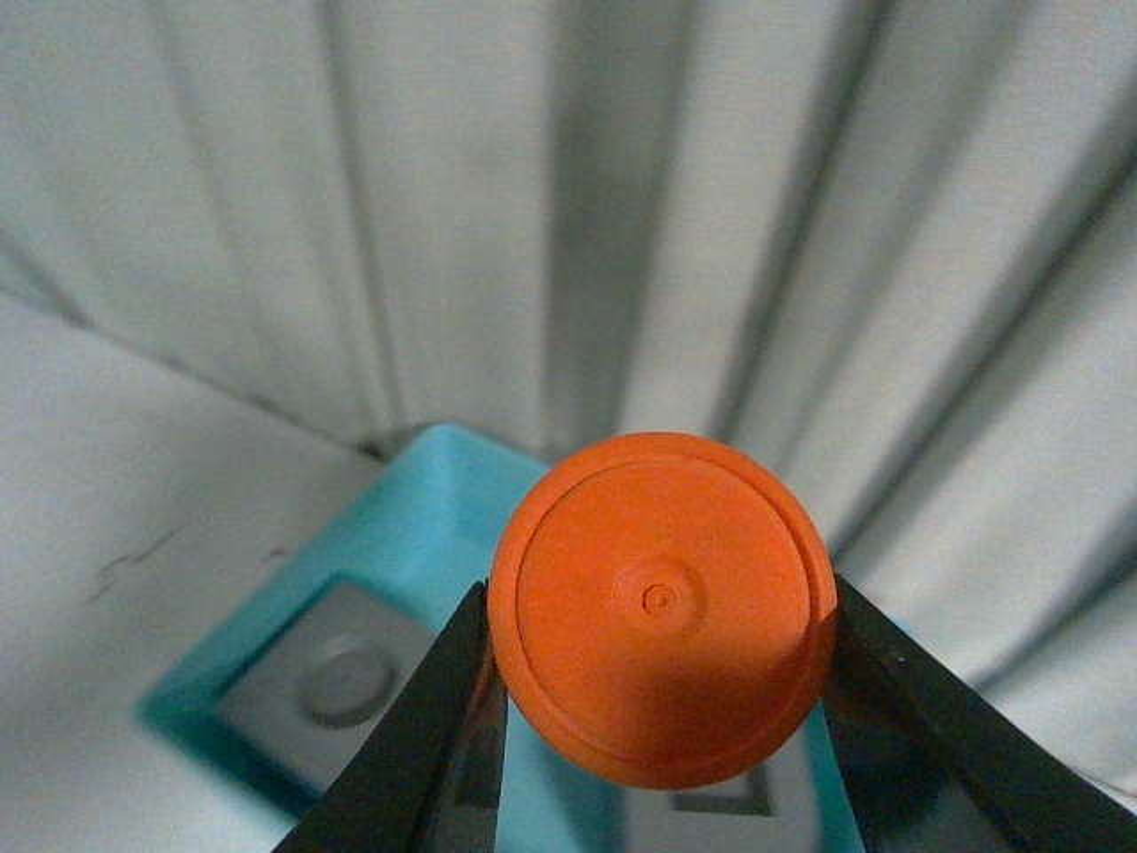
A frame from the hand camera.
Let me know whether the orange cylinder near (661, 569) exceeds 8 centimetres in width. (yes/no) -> no
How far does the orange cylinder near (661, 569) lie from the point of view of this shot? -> It's roughly 90 millimetres from the lens.
